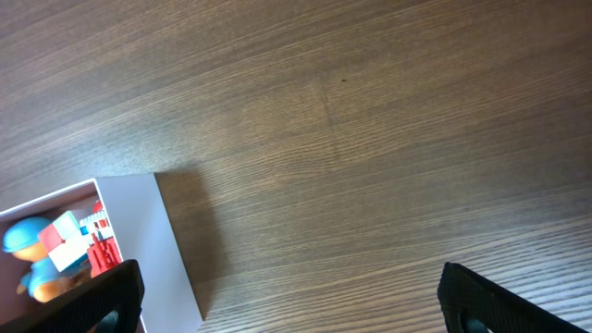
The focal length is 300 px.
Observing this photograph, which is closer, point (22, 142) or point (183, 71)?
point (183, 71)

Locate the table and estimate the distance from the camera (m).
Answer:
(291,301), 0.340 m

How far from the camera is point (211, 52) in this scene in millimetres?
346

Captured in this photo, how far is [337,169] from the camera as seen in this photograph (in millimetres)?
330

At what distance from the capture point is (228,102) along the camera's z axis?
344mm

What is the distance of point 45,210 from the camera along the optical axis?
35.8cm

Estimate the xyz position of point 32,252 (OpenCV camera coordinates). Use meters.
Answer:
(-0.295, 0.098, 0.337)

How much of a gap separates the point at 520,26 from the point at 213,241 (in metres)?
0.401

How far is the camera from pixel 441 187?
31.5 cm

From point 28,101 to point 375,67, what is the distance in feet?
1.413

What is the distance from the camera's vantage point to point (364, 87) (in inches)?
12.75

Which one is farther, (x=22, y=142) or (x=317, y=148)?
(x=22, y=142)

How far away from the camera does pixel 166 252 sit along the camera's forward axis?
1.078 ft

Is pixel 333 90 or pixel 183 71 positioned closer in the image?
pixel 333 90

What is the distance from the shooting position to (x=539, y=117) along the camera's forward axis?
30.1 centimetres

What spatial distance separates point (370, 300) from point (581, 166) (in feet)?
0.829

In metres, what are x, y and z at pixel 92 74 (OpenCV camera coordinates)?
(-0.248, -0.112, 0.366)

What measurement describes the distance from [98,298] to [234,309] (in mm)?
308
